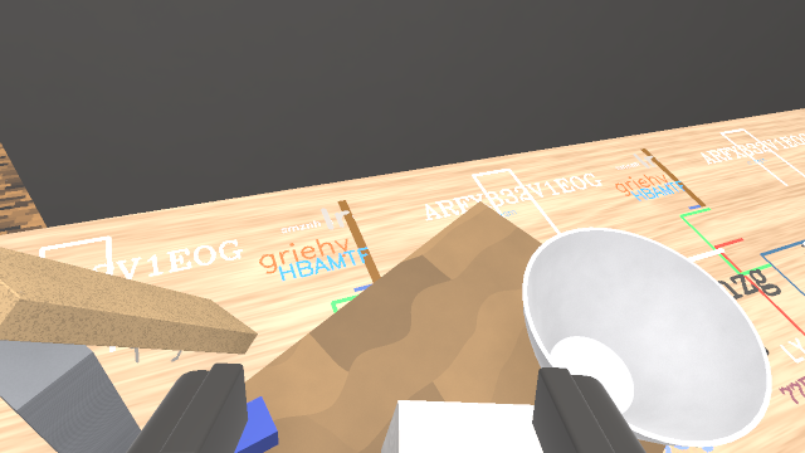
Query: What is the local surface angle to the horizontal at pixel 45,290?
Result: 58°
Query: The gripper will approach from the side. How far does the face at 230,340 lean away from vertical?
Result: 0°
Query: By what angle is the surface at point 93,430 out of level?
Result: 90°
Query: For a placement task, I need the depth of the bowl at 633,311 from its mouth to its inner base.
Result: 7.7 centimeters
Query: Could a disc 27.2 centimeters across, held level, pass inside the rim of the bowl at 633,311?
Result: No
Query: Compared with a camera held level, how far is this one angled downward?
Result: 46°
